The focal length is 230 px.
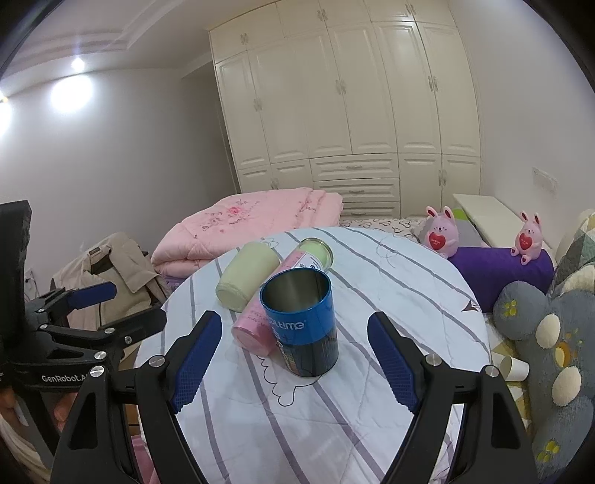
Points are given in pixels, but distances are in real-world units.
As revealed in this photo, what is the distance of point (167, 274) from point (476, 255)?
147.6 cm

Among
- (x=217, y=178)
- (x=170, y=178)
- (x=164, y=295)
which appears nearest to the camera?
(x=164, y=295)

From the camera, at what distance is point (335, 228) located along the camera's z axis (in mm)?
560

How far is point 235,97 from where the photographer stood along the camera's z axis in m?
1.84

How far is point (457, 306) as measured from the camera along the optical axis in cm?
26.1

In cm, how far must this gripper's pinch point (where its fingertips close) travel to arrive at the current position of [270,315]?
6.9

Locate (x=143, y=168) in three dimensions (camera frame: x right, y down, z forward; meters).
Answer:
(-1.722, -1.001, 2.090)

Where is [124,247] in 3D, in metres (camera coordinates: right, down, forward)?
(-0.716, -0.032, 0.780)

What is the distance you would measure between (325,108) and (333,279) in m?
1.84

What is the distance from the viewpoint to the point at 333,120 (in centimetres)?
170.7

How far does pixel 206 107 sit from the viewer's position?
289.5cm

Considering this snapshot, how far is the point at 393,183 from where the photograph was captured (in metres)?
1.80

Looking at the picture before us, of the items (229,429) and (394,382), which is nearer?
(394,382)

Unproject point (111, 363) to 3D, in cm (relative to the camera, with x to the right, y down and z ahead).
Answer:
(-8.8, 5.2, 7.5)

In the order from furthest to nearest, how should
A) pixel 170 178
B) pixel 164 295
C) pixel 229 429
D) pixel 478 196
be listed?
pixel 170 178 > pixel 478 196 > pixel 164 295 > pixel 229 429

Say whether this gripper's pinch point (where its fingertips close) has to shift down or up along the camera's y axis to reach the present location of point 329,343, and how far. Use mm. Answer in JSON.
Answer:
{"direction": "down", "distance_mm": 50}

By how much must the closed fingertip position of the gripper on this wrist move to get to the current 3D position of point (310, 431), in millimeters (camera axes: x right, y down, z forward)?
(16, 132, 44)

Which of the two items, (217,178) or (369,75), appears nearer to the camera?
(369,75)

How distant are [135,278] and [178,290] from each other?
20.79 inches

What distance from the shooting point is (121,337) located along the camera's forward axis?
10.0 centimetres

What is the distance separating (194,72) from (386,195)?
10.150ft

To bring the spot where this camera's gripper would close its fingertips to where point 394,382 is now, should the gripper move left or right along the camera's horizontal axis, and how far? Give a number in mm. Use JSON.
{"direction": "right", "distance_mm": 40}

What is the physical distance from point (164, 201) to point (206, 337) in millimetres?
2923

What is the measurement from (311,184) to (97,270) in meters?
1.85

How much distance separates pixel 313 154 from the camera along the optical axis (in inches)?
76.25

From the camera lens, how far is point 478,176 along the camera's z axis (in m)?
1.43
